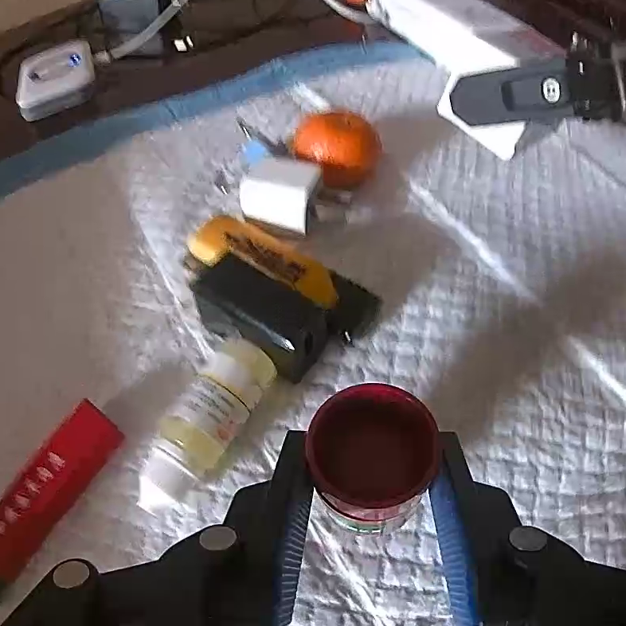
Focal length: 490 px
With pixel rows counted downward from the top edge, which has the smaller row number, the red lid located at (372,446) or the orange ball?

The orange ball

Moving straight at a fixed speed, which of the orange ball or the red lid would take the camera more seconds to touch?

The orange ball

